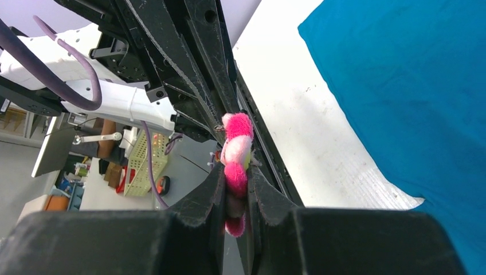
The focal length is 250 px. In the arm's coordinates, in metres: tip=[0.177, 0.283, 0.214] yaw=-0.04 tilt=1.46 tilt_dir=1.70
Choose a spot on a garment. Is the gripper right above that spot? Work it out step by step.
Garment: at (397, 50)
Spot straight below the gripper: (400, 210)
Gap right in the image ≈ 0.054 m
Gap up in the image ≈ 0.184 m
Image right, in the arm's axes = (cos(yaw), sin(yaw)) = (cos(-0.04), sin(-0.04)) = (0.999, -0.040)
Image up, in the arm's axes = (-sin(yaw), cos(yaw)) = (0.040, 0.999)
Move = gap right * image right + gap up * image up = 0.054 * (0.999, -0.040) + 0.184 * (0.040, 0.999) = (0.061, 0.182) m
Goal = tip + move = (0.177, 0.283) + (0.061, 0.182) = (0.238, 0.465) m
Distance to move = sqrt(0.061^2 + 0.182^2) = 0.192 m
Lined up (within 0.02 m)? 0.192 >= 0.02, so no
